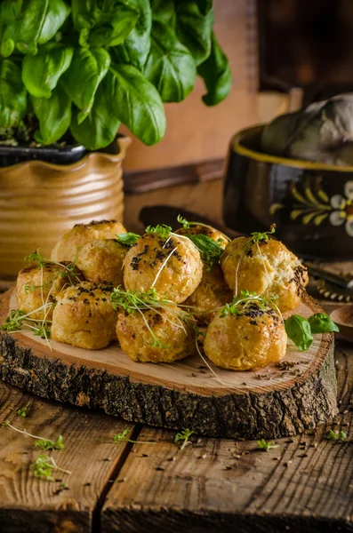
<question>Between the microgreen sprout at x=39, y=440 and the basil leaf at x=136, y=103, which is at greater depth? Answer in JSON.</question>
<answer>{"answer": "basil leaf"}</answer>
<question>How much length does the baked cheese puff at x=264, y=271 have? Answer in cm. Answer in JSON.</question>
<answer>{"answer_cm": 5.3}</answer>
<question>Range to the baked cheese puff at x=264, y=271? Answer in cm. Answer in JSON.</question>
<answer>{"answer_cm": 74.4}</answer>
